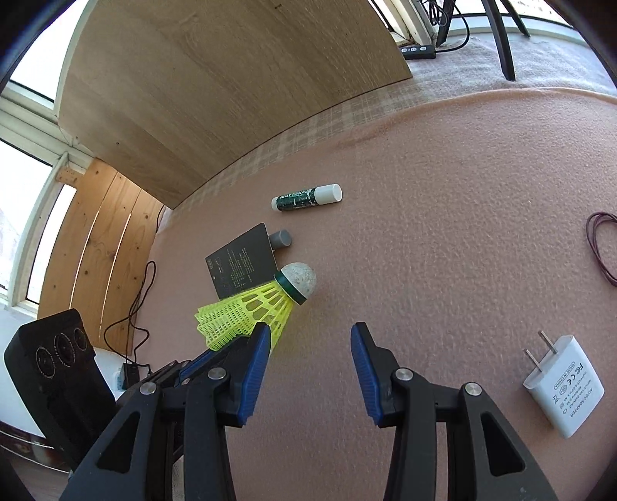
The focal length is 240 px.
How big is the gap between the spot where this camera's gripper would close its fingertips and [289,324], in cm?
6.1

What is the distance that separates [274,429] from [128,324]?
1.603ft

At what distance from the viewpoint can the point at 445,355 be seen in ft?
0.373

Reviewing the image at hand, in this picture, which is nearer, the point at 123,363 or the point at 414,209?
the point at 414,209

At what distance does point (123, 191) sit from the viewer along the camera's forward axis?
0.459 meters

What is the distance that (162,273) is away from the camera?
408 mm

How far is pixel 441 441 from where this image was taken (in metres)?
0.095

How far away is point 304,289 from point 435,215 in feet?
0.335

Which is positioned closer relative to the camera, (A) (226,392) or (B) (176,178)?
(A) (226,392)

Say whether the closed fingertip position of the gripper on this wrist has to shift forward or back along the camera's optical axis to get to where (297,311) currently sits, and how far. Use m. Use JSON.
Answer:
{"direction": "forward", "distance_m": 0.057}

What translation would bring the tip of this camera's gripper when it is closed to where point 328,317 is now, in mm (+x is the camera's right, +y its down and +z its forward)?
(13, -1, 39)

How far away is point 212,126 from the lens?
0.291 m

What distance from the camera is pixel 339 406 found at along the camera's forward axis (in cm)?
14.1

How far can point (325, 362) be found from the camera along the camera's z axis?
0.158m

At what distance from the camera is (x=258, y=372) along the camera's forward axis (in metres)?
0.088

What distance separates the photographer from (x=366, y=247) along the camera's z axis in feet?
0.548

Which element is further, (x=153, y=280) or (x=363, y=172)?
(x=153, y=280)

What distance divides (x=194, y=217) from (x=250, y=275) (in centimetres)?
23.7

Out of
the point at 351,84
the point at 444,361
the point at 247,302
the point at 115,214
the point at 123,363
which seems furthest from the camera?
the point at 115,214

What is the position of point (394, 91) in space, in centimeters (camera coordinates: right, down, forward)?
(9.5, -19.8, 20.0)

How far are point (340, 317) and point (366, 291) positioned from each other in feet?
0.085

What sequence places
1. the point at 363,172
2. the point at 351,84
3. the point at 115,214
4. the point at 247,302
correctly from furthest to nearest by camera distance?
the point at 115,214
the point at 351,84
the point at 363,172
the point at 247,302

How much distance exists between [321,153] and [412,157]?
100 millimetres

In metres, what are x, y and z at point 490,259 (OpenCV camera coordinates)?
(0.108, -0.005, 0.112)

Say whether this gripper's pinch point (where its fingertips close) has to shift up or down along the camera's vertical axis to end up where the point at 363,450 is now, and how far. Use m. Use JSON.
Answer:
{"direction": "down", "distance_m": 0.083}

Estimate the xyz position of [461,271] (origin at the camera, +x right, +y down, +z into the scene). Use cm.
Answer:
(9.1, 0.2, 12.2)

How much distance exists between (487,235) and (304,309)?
0.142 metres
